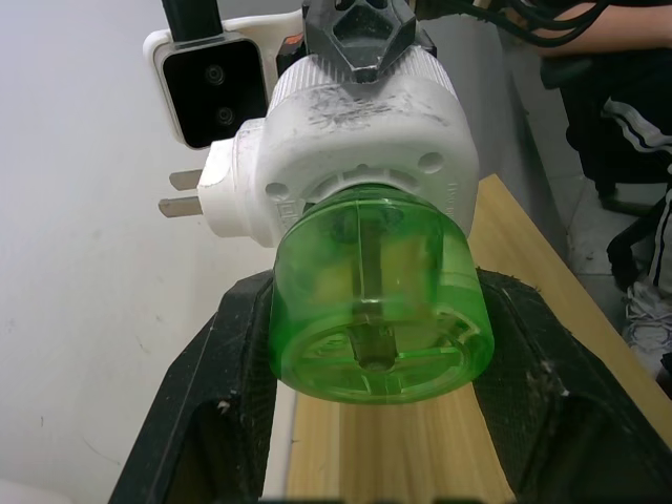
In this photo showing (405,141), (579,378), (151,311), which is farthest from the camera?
(151,311)

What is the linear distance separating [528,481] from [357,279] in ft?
0.145

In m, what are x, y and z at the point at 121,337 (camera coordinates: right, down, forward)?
(-0.166, 0.069, 0.326)

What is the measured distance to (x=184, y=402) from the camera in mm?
60

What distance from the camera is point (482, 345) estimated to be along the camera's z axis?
73mm

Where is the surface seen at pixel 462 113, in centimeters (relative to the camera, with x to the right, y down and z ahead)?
(2.8, -3.0, 9.2)

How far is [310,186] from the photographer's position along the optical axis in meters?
0.094

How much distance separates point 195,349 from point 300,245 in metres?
0.026

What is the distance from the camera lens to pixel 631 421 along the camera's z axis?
5.6cm

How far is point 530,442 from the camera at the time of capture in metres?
0.066

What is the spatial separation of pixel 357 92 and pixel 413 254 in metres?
0.039

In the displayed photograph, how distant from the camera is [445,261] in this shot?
0.073 meters

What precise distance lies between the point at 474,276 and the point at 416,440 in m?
0.283

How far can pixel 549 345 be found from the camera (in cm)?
6.5

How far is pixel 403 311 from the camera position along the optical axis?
0.067 metres

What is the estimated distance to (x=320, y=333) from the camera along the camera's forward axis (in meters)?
0.069

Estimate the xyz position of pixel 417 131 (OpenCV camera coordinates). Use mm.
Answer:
(17, -24, 84)

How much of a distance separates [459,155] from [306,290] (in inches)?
1.70

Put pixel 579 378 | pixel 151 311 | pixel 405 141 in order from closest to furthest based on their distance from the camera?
pixel 579 378 → pixel 405 141 → pixel 151 311

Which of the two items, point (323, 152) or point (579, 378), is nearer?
point (579, 378)

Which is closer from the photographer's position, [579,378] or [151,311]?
[579,378]

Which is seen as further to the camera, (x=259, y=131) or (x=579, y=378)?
(x=259, y=131)
